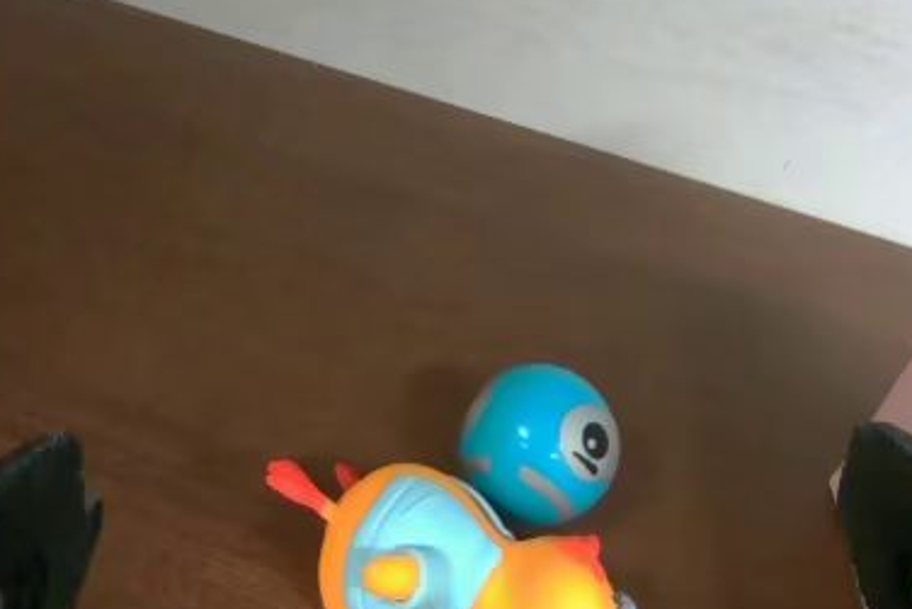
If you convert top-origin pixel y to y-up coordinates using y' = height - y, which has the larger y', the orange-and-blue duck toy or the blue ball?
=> the blue ball
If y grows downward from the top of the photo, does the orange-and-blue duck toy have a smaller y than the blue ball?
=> no
